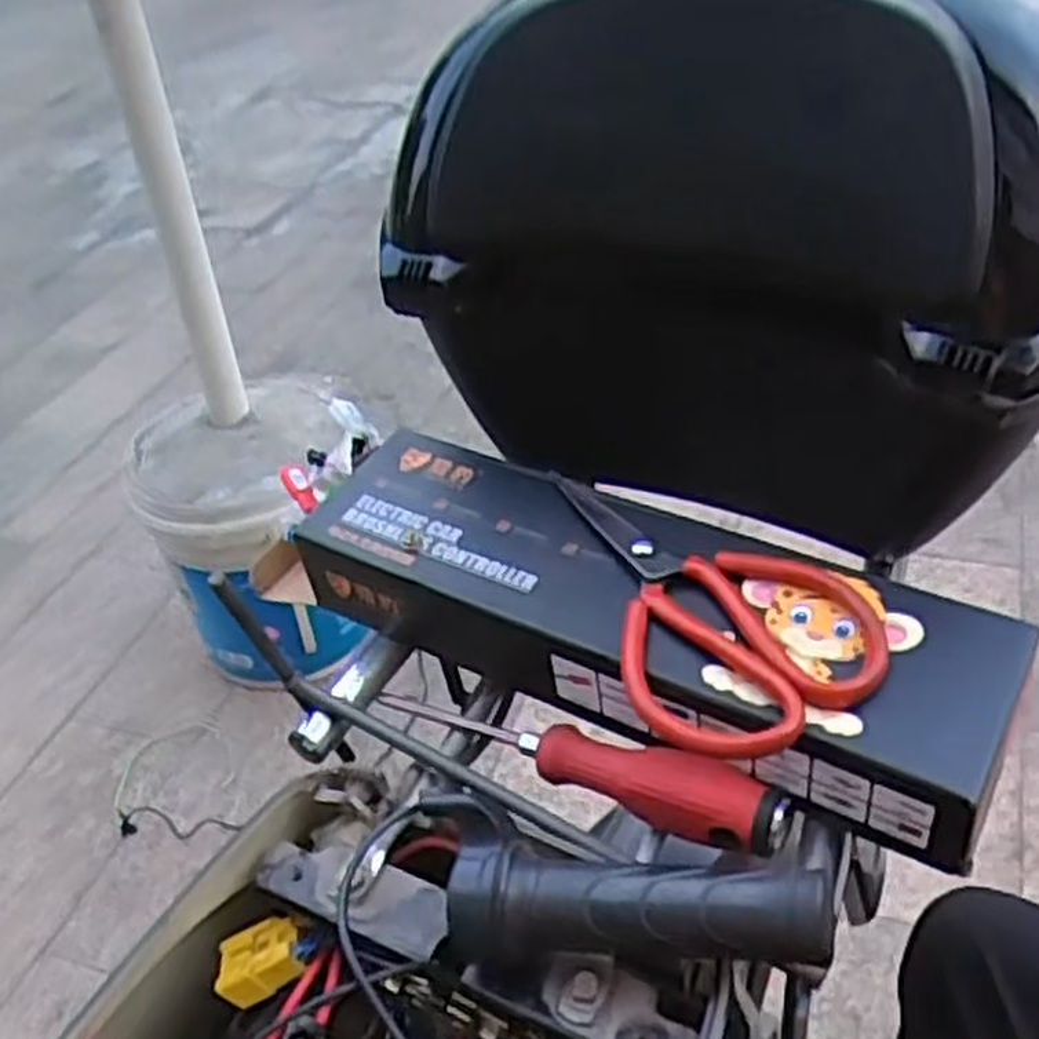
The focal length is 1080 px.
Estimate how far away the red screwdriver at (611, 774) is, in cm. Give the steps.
Opposite edges: (377, 701), (786, 823)
Real size across the line of sight ≈ 19.2 cm
Size in the image = √((786 - 377)² + (823 - 701)²) = 427 px
Depth = focal length × real size / size in the image = 1080 × 19.2 / 427 = 48.6 cm
